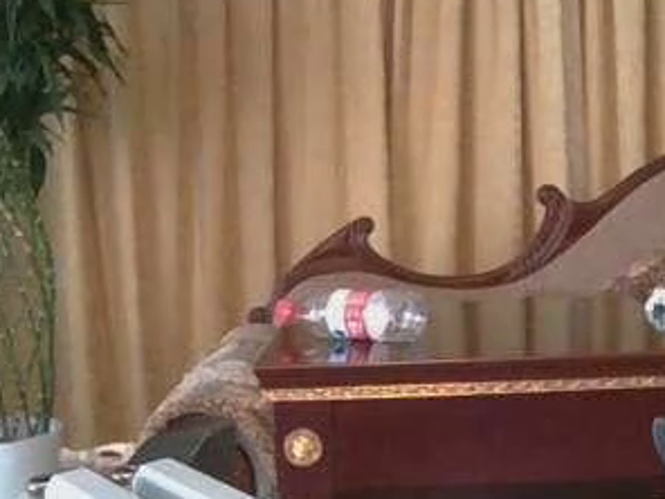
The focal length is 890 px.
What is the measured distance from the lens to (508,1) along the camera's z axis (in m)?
3.057

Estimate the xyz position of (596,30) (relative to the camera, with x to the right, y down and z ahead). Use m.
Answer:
(0.949, -0.786, 3.092)

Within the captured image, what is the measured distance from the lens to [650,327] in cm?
114.7

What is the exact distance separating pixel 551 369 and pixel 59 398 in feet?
8.252

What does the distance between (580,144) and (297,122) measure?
3.312 feet

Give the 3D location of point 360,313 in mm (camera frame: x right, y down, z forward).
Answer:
(38, 81, 1126)

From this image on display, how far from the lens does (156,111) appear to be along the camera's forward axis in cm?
315.3

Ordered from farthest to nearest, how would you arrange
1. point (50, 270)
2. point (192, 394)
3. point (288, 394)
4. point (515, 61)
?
point (515, 61) → point (50, 270) → point (192, 394) → point (288, 394)

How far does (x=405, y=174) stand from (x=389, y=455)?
2195mm

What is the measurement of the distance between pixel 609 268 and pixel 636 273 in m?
0.155

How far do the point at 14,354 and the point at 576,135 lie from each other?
196.4cm

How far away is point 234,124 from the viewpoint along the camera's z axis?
10.335 ft

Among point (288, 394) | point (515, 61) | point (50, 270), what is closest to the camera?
point (288, 394)

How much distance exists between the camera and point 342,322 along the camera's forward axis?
1131 millimetres

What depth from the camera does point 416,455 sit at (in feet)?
3.409

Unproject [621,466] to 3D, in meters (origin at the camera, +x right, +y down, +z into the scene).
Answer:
(0.343, 0.257, 1.028)

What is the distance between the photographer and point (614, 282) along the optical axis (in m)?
2.410

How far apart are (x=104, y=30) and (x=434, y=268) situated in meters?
1.345

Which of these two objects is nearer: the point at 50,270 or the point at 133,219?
the point at 50,270

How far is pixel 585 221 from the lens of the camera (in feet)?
8.569

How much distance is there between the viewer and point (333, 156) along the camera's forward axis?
3156 mm

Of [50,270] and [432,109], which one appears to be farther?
[432,109]

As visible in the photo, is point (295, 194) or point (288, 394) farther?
point (295, 194)
